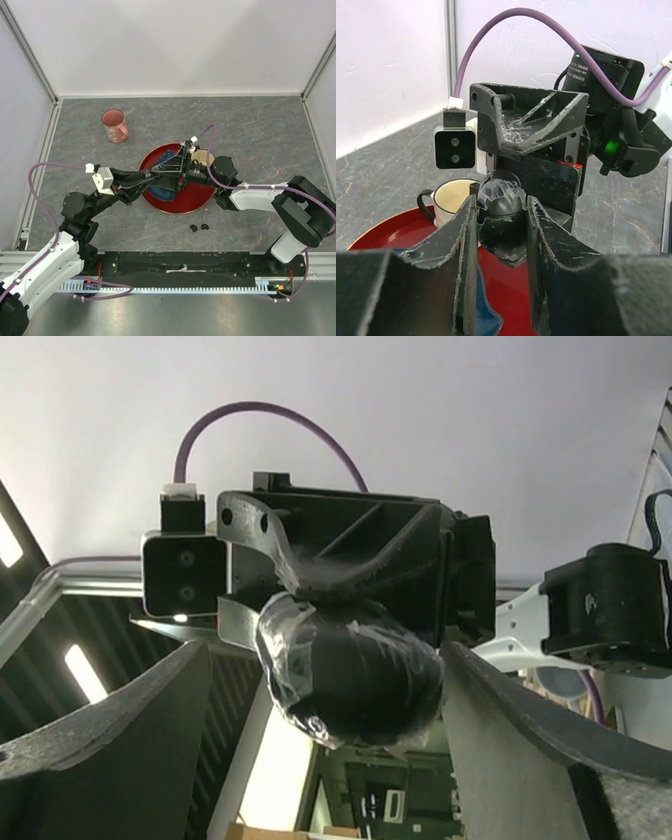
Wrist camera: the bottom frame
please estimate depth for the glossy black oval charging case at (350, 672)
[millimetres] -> The depth is 110 millimetres.
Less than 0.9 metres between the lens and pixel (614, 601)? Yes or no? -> yes
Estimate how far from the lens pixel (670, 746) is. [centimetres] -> It's 56.9 centimetres away.
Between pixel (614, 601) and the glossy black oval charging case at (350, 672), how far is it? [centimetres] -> It's about 31.2 centimetres.
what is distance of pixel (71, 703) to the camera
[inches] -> About 113.8 inches from the camera.
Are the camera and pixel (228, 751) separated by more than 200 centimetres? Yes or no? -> yes
